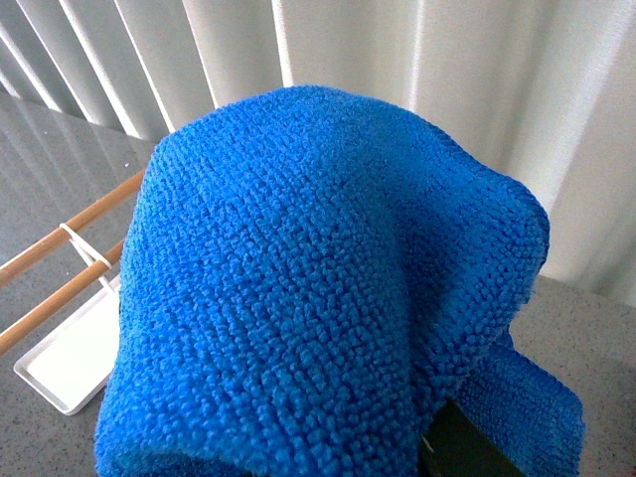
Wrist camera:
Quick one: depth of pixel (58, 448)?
Its depth is about 14.7 in.

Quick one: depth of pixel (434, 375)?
Its depth is about 2.6 in.

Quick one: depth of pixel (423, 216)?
Its depth is about 3.4 in.

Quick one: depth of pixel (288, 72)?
Its depth is about 19.4 in.

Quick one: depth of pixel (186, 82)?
Its depth is about 24.1 in.

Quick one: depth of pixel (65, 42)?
Its depth is about 27.1 in.

